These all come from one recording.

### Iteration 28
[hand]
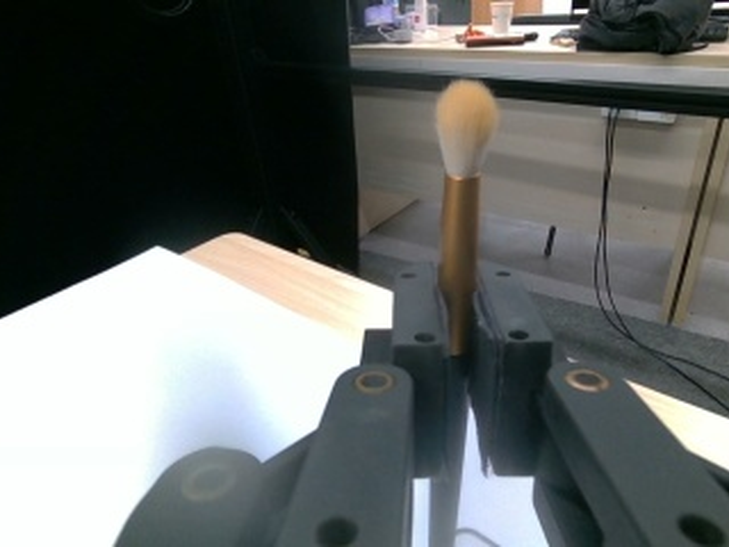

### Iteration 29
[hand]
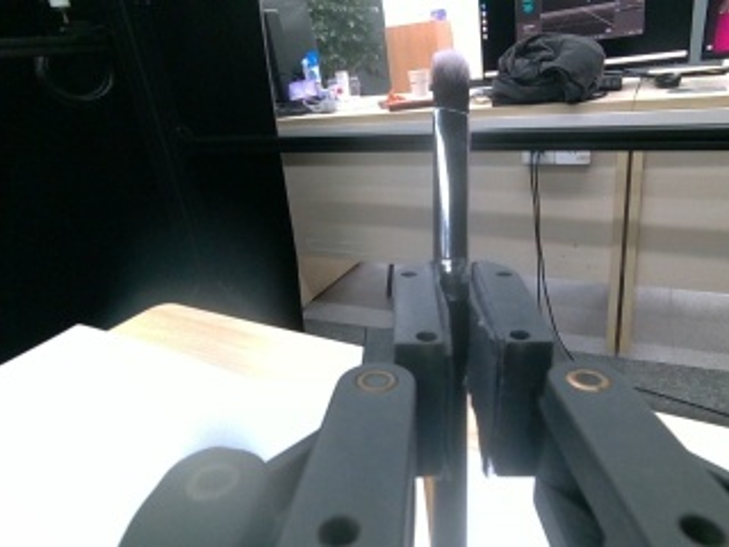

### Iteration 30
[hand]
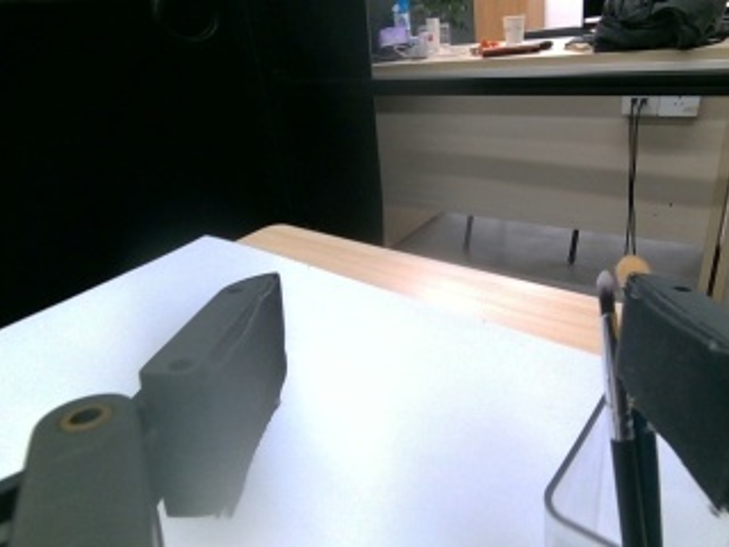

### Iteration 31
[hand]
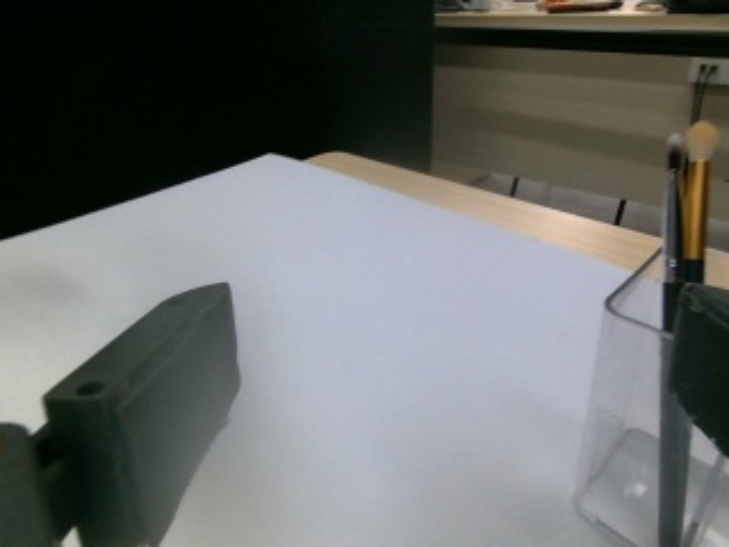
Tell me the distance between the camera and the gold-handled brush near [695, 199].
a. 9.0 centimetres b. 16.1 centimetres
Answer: b
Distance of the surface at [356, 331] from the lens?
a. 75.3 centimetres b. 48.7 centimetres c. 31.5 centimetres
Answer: c
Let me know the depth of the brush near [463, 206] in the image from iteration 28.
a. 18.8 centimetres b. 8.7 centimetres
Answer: b
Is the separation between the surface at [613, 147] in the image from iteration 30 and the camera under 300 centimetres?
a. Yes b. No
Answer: a
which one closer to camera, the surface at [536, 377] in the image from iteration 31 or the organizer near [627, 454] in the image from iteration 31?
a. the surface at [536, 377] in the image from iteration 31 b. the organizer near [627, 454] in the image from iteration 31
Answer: b
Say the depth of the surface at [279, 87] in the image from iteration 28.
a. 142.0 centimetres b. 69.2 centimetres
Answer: a
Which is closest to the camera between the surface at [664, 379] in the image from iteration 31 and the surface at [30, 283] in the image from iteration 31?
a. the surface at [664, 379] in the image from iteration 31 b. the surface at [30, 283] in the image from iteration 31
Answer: a
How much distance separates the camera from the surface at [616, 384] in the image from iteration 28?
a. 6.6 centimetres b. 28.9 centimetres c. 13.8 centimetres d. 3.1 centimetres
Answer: a
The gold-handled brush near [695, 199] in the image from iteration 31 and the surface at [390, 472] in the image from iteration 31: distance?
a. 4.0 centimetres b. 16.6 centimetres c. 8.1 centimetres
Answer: b
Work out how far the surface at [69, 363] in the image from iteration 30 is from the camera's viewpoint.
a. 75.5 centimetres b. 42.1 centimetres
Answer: b
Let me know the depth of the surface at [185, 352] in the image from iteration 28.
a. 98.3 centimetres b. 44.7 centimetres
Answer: b
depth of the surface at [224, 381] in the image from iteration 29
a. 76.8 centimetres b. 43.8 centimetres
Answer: b
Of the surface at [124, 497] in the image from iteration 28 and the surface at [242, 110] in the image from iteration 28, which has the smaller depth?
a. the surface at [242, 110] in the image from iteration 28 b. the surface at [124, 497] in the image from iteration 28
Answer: b
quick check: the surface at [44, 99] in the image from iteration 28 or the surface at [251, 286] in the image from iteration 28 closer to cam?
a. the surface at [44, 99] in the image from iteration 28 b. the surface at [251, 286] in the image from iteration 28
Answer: b
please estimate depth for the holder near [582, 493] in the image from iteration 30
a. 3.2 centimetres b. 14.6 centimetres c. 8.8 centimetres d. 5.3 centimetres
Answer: b
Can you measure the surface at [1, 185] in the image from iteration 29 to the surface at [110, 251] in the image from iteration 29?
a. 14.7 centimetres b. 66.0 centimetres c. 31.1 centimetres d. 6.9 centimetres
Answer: c
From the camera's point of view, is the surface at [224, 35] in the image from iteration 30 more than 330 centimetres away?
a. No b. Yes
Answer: a
